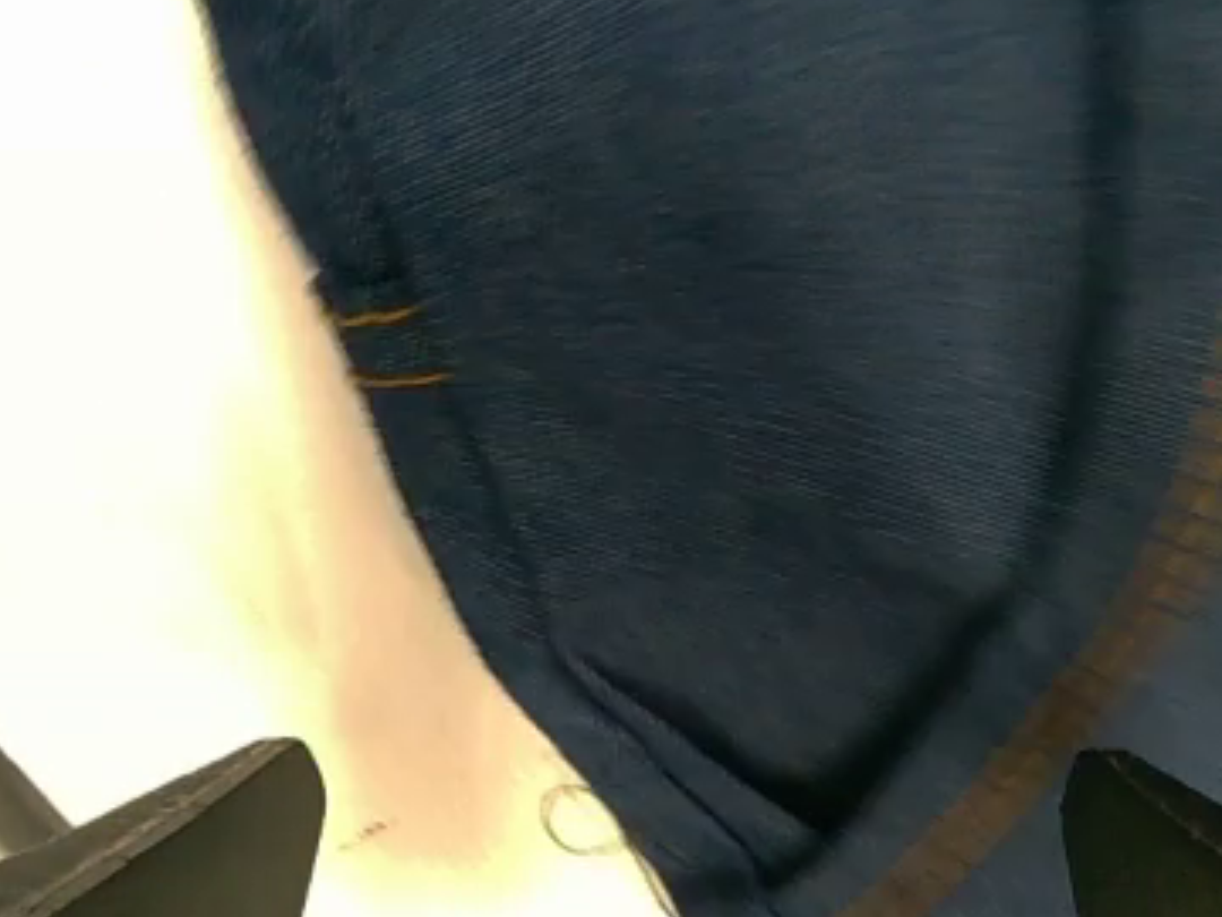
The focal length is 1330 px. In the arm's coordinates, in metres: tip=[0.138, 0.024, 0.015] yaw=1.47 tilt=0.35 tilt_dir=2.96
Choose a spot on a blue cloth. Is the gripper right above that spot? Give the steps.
Blue cloth: pixel (982, 283)
Where the gripper would land: (691, 734)
Error right in the picture ≈ 0.029 m
Error up in the picture ≈ 0.054 m
Picture right, in the arm's axes = (cos(yaw), sin(yaw)) = (cos(1.47), sin(1.47)) = (0.101, 0.995)
Picture up, in the arm's axes = (-sin(yaw), cos(yaw)) = (-0.995, 0.101)
Move = error right × picture right + error up × picture up = 0.029 × (0.101, 0.995) + 0.054 × (-0.995, 0.101) = (-0.051, 0.034) m
Goal = tip + move = (0.138, 0.024) + (-0.051, 0.034) = (0.087, 0.058) m
Distance to move = √((-0.051)² + 0.034²) = 0.061 m
Lined up (within 0.02 m)? 0.061 ≥ 0.02, so no
